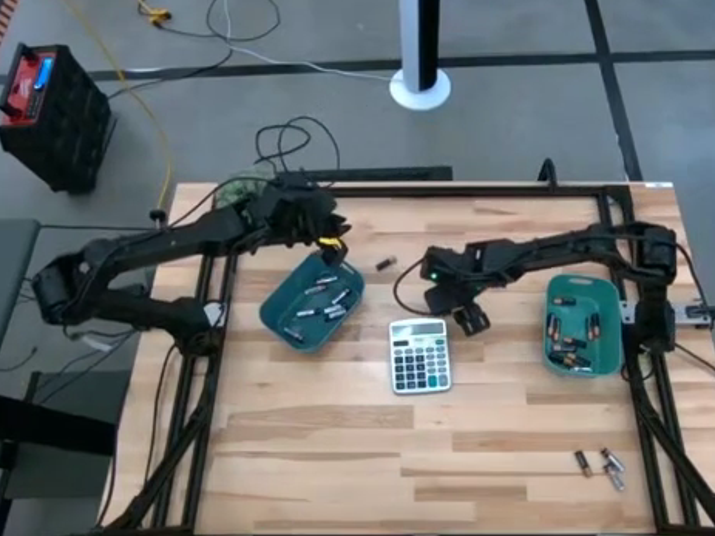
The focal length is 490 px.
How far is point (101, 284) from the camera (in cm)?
68.5
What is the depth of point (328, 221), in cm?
96.0
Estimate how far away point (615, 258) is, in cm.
70.6
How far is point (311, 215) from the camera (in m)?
0.86
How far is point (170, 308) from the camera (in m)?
0.88
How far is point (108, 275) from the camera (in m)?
0.68
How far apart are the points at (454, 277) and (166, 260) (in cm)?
46.7
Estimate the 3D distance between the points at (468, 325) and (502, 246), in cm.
21.0
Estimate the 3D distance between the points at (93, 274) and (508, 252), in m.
0.61
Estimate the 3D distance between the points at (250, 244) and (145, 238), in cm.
14.8
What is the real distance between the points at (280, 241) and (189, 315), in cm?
22.8
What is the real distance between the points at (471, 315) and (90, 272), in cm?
63.9
